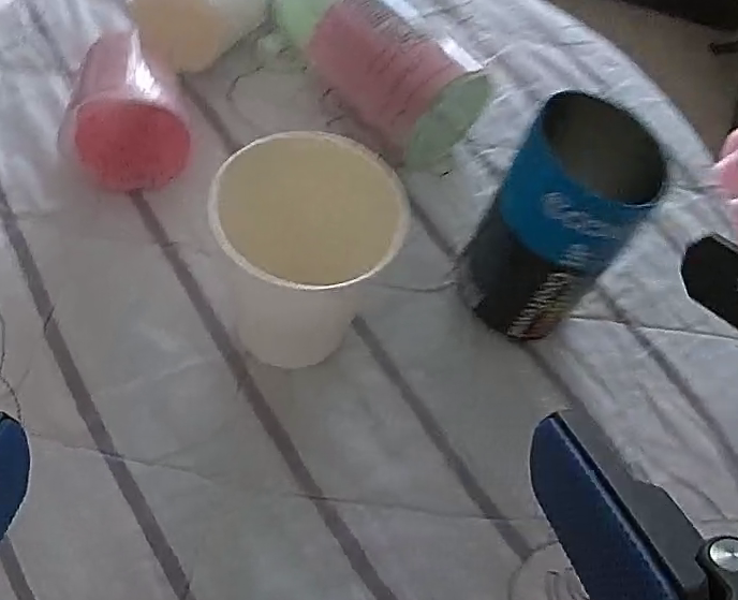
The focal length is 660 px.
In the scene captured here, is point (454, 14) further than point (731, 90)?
No

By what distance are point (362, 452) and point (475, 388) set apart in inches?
2.49

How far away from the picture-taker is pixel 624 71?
1.459 ft

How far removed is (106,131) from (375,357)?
0.17m

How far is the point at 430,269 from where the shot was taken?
1.106ft

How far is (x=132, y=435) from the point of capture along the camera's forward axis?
0.883 ft

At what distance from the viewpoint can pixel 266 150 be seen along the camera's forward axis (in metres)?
0.25

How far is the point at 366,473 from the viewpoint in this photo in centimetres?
28.1

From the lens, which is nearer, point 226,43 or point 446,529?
point 446,529

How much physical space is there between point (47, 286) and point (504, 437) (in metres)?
0.23

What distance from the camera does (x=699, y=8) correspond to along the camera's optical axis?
170.4 centimetres

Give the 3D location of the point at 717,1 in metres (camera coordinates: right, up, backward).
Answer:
(1.099, 0.860, -1.668)

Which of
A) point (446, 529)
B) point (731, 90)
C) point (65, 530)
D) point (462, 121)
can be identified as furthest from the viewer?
point (731, 90)

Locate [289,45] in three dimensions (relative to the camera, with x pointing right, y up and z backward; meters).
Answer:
(-0.048, 0.161, -0.395)

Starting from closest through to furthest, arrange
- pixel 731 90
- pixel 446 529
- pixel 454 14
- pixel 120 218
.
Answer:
pixel 446 529, pixel 120 218, pixel 454 14, pixel 731 90

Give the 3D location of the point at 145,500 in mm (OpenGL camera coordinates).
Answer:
(-91, -86, -257)

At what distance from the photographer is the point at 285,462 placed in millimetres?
277

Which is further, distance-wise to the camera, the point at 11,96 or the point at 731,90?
the point at 731,90

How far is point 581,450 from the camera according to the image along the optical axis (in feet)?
0.34

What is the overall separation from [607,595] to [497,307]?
0.23 m

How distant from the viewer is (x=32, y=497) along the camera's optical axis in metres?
0.25

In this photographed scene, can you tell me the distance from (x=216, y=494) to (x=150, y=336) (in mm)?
80

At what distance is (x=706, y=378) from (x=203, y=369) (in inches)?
10.43
